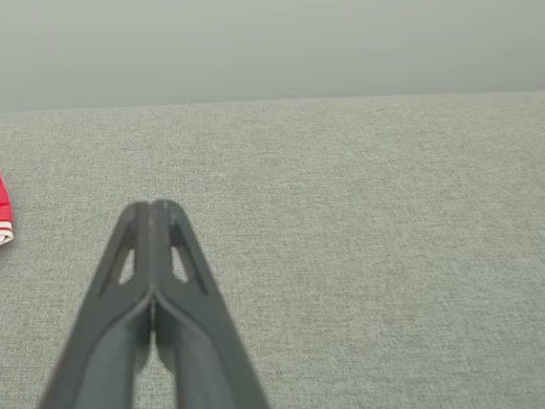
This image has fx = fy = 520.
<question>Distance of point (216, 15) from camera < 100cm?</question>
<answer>yes</answer>
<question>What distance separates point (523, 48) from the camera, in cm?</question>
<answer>It's about 71.3cm away.</answer>
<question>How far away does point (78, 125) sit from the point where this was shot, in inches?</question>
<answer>Point (78, 125) sits about 16.3in away.</answer>
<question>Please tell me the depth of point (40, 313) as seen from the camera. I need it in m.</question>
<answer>About 0.255m.</answer>
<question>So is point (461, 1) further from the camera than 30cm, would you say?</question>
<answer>yes</answer>
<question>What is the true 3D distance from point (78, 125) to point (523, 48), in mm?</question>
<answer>About 566mm.</answer>
